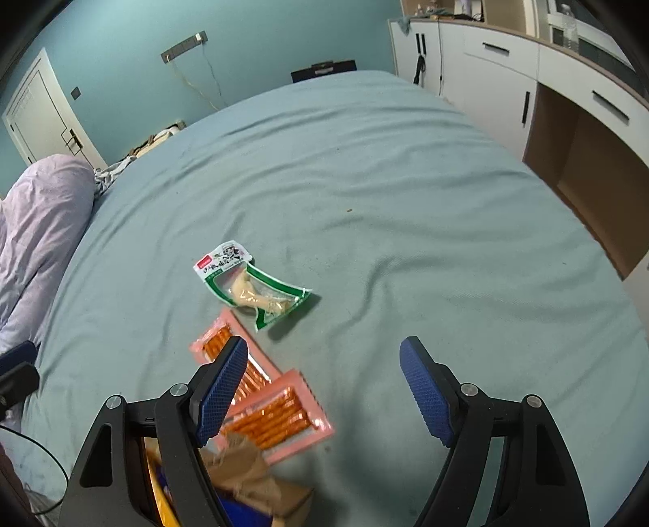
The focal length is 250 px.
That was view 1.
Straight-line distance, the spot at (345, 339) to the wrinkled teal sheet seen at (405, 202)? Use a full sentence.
As the crow flies, the spot at (345, 339) to the wrinkled teal sheet seen at (405, 202) is 0.161 meters.

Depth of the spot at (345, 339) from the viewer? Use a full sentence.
The depth of the spot at (345, 339) is 0.194 meters.

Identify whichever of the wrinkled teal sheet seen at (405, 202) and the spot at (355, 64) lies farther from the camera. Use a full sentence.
Of the wrinkled teal sheet seen at (405, 202) and the spot at (355, 64), the one sitting further away is the spot at (355, 64).

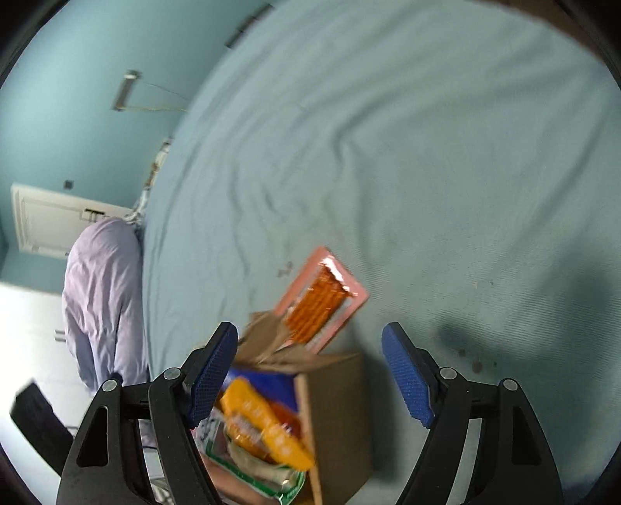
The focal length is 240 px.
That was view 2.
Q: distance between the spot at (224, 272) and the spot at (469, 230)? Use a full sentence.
The straight-line distance between the spot at (224, 272) and the spot at (469, 230) is 0.345 meters.

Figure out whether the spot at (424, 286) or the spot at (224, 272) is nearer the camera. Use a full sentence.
Between the spot at (424, 286) and the spot at (224, 272), the nearer to the camera turns out to be the spot at (424, 286).

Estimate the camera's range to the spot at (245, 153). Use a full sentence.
Looking through the camera, the spot at (245, 153) is about 0.390 meters away.

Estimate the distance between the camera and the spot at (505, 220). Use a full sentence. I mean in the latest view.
The scene depth at the spot at (505, 220) is 0.133 meters.

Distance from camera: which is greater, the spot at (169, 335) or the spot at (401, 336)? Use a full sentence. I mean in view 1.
Depth comparison of the spot at (169, 335) and the spot at (401, 336): the farther is the spot at (169, 335).

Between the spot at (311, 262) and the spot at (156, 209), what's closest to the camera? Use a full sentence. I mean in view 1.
For the spot at (311, 262) versus the spot at (156, 209), closer to the camera is the spot at (311, 262).

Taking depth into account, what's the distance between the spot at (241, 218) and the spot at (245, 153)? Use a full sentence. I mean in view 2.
From the spot at (241, 218) to the spot at (245, 153) it is 0.131 meters.

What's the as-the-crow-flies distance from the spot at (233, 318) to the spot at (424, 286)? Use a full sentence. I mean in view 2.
Measured in 3D, the distance from the spot at (233, 318) to the spot at (424, 286) is 0.270 meters.

